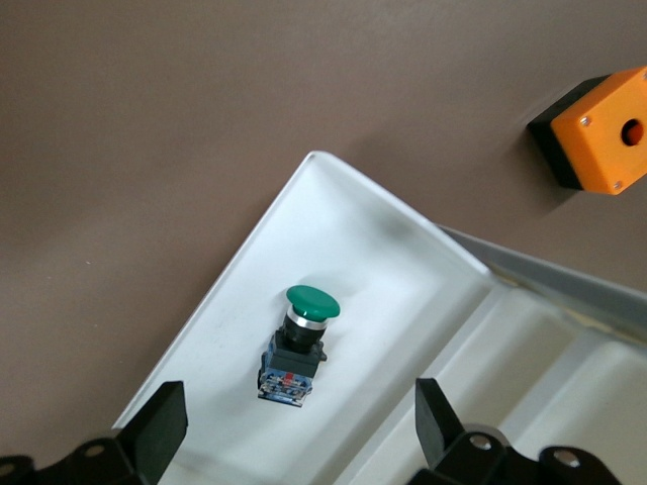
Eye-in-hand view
Estimate how far from the lens the drawer at (389,273) is. [cm]
Depth: 28.6 cm.
Length of the straight line joining the drawer at (389,273) and the spot at (78,220)? [cm]
Roughly 26.2 cm in a straight line.
Tell me if the spot at (523,248) is beyond 30 cm from the camera. Reply YES or NO.
YES
What is the distance between the camera and the spot at (407,93)? [cm]
Its depth is about 34.1 cm.
How far does the camera sit from the spot at (276,71)? [cm]
Maybe 32.2 cm.
The spot at (492,193) is how far from the camera? [cm]
37.3 cm.
Tell me how far into the scene the spot at (78,220) sits, measured from the camera. [cm]
The depth is 32.7 cm.
distance from camera to the spot at (8,323)? [cm]
Depth: 33.9 cm.
